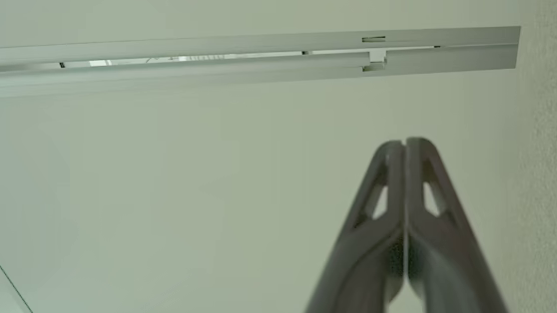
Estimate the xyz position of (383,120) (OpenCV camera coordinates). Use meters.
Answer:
(0.174, -0.059, 0.803)

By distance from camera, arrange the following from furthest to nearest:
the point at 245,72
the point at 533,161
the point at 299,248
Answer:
1. the point at 299,248
2. the point at 245,72
3. the point at 533,161

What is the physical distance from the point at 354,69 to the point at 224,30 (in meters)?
0.20

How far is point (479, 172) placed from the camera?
0.84 m

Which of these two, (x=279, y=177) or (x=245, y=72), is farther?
(x=279, y=177)

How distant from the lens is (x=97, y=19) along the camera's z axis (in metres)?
0.76

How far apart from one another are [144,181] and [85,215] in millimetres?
142

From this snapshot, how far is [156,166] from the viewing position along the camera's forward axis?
90.9 cm

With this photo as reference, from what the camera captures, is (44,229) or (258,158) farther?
(44,229)

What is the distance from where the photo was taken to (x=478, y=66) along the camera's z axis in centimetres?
72.0

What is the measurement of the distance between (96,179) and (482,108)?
26.34 inches

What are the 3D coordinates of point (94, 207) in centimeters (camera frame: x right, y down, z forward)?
(-31.7, 8.9, 97.6)

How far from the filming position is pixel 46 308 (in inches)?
45.75

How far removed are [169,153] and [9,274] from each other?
463mm

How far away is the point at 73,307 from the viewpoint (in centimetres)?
115.3

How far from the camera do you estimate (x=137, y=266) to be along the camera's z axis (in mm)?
1065

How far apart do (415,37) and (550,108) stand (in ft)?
1.43

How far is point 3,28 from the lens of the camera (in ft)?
2.59

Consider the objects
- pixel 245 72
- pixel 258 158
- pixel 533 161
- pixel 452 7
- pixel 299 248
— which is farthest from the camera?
pixel 299 248

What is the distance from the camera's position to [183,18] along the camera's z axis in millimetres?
744

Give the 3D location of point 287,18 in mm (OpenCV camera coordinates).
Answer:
(15, -200, 720)

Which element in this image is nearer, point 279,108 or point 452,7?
point 452,7

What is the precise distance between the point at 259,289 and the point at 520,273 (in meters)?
0.76
